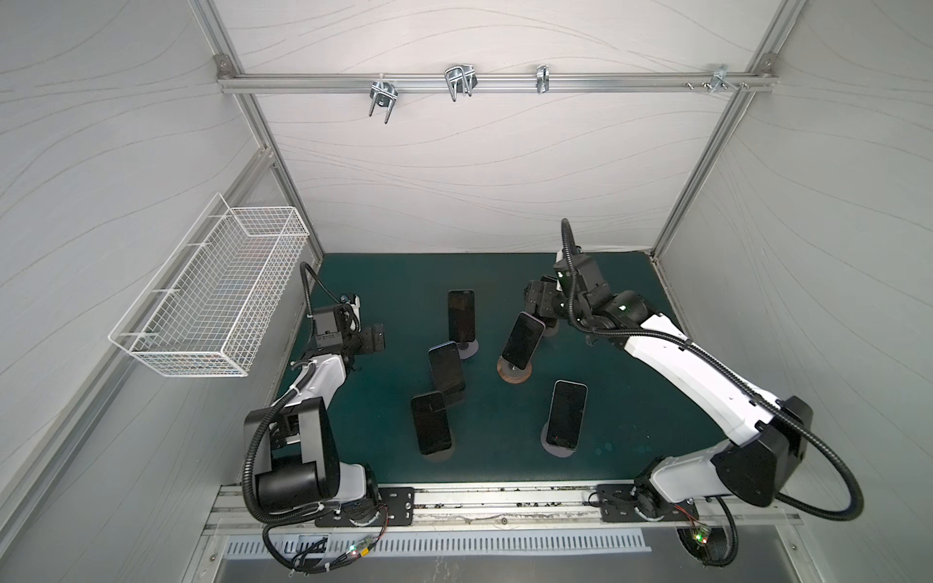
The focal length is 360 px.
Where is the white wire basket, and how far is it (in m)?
(214, 303), 0.704 m
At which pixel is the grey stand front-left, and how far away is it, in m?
(438, 457), 0.807 m
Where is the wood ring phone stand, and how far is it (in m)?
(510, 373), 0.950 m
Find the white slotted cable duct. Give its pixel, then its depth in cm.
(312, 550), 72.3 cm
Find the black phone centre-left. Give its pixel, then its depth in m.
(445, 364), 0.822 m
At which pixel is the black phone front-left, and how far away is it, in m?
(429, 412), 0.750 m
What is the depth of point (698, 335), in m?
1.081
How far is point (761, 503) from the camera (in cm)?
44.5
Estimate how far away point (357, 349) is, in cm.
83.0
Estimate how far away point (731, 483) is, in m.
0.469
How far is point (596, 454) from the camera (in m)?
0.828
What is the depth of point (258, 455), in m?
0.430
